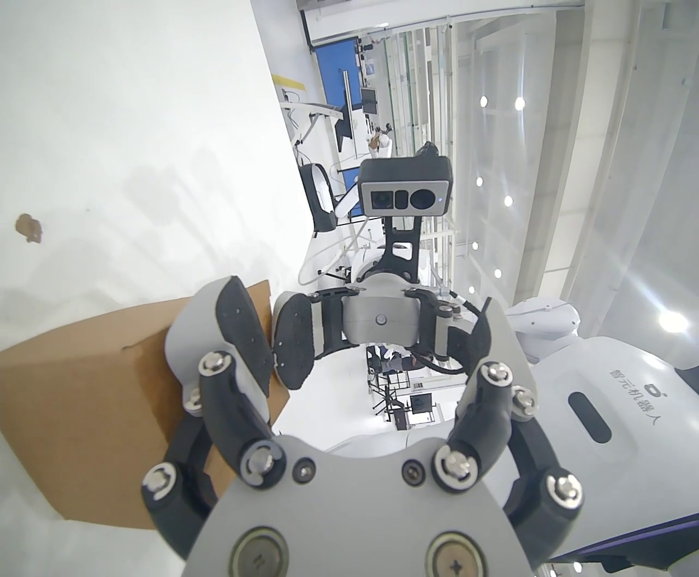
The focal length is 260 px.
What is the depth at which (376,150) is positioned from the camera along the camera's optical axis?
236.8 centimetres

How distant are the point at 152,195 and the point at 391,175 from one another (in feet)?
0.58

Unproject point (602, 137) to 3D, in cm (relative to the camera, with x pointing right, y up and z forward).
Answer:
(383.8, 236.3, 374.0)

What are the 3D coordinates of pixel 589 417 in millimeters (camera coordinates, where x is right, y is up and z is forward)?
(298, -165, 313)

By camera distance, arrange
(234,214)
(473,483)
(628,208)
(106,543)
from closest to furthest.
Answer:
(473,483)
(106,543)
(234,214)
(628,208)

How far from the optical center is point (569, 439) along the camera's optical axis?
31.4cm

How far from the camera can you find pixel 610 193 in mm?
3937

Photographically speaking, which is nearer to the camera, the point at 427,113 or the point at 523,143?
the point at 523,143

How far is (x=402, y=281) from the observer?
0.23 meters

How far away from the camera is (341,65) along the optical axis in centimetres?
424.8

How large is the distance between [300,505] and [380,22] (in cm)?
573.4

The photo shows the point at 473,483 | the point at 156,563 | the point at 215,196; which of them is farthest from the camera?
the point at 215,196

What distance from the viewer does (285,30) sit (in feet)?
10.39

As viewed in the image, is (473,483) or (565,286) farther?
(565,286)

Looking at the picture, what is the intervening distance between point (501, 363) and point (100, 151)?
0.24 meters

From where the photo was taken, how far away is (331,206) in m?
2.79

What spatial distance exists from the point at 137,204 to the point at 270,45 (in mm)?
3494

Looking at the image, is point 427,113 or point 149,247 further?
point 427,113

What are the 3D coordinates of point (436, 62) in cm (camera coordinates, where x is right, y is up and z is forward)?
(164.7, 472.7, 519.2)

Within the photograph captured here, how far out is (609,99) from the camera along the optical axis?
11.087 ft

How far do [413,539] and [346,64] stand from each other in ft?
18.64

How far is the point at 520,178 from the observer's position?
5.19 m

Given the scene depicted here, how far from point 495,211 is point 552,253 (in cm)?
152.5
